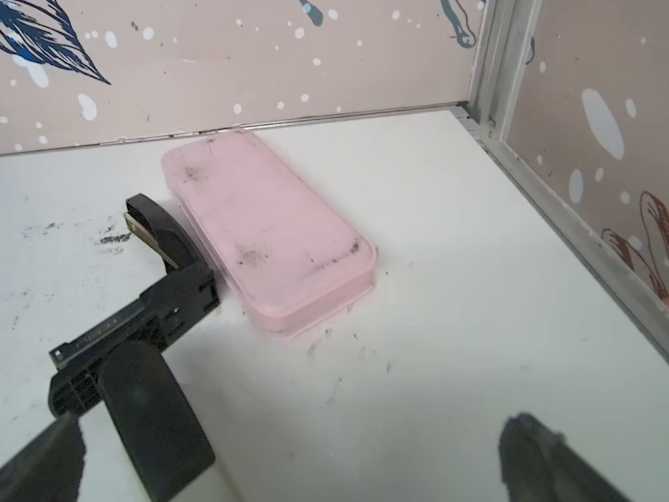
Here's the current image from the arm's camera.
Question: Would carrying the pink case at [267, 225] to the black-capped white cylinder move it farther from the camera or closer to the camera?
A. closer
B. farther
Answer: A.

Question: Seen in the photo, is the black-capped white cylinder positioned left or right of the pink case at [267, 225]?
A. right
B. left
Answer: B.

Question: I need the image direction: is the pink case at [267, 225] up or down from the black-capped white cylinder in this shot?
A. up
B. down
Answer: A.

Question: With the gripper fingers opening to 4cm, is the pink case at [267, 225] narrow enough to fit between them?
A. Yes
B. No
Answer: B.

